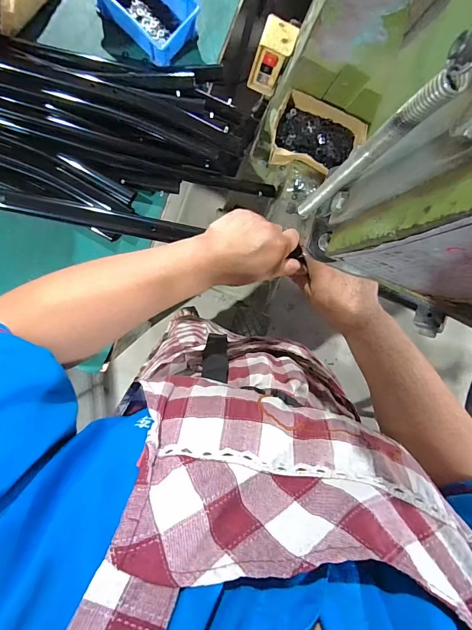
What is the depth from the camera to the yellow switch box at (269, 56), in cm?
55.5
